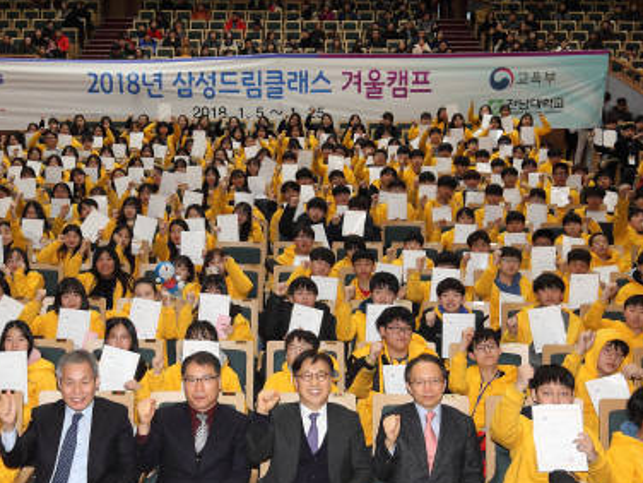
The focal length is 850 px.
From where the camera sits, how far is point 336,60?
13.1m

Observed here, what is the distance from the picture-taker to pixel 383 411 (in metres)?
4.14

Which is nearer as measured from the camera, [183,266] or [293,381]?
[293,381]

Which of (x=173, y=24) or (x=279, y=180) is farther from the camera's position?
(x=173, y=24)

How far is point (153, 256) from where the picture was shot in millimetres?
7510

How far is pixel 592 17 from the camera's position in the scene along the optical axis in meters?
20.7

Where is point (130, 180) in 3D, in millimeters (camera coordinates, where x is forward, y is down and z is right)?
(9605, -697, -2189)

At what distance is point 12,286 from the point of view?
6296mm

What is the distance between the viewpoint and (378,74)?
13.1 metres

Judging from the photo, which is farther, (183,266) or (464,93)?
(464,93)

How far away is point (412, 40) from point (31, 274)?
513 inches

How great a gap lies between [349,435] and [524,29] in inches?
632

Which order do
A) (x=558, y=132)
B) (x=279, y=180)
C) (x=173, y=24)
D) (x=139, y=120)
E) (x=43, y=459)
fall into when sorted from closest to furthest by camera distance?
(x=43, y=459), (x=279, y=180), (x=139, y=120), (x=558, y=132), (x=173, y=24)

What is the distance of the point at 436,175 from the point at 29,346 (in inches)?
259

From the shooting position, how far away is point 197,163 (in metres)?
10.5

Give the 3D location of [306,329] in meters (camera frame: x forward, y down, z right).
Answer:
(4.85, 0.50, -0.09)

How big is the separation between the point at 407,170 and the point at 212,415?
6.58 meters

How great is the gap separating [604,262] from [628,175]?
16.4 feet

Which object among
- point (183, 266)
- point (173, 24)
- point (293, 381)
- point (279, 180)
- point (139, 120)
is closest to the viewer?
point (293, 381)

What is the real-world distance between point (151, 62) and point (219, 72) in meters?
1.07

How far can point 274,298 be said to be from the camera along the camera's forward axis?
6.08 metres

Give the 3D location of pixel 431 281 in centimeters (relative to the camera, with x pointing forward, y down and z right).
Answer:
(611, 29, 78)

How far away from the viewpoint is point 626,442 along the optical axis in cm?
378
